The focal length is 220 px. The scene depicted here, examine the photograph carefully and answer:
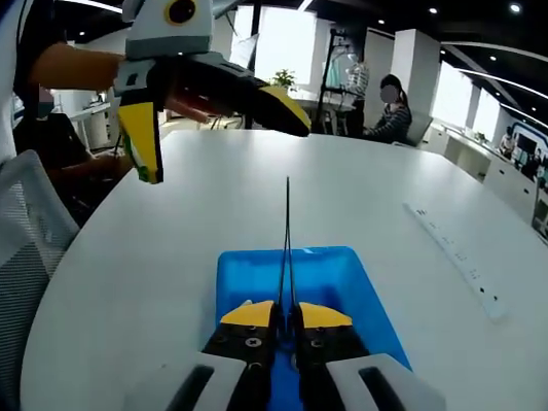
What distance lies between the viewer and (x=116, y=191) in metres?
0.334

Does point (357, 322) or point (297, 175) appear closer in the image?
point (357, 322)

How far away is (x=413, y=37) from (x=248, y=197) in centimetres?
451.4

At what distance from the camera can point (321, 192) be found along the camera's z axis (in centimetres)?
38.4

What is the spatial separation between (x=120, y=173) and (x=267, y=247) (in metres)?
0.784

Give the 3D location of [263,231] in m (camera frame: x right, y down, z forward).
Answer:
(-0.014, 0.034, 0.283)

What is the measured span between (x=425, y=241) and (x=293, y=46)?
4.315 metres

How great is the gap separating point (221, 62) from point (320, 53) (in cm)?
440.9

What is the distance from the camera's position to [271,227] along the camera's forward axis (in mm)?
292

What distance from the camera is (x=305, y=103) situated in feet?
6.689

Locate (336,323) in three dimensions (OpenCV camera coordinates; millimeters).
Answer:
(26, 51, 81)

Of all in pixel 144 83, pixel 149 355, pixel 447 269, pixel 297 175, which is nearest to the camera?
pixel 144 83

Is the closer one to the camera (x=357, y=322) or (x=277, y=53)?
(x=357, y=322)

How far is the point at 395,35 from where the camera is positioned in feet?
9.476

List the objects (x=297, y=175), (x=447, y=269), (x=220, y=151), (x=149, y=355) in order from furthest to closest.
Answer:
(x=220, y=151)
(x=297, y=175)
(x=447, y=269)
(x=149, y=355)

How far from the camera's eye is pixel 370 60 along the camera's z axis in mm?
3322

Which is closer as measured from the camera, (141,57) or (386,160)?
(141,57)

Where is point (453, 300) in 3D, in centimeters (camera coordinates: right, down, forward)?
(22.4, 12.1, 18.4)

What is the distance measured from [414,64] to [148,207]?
14.751 ft

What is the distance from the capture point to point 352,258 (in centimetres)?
18.4

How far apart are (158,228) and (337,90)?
1814 mm

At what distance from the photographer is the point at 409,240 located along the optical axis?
28.2cm

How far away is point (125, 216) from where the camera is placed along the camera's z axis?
10.89 inches
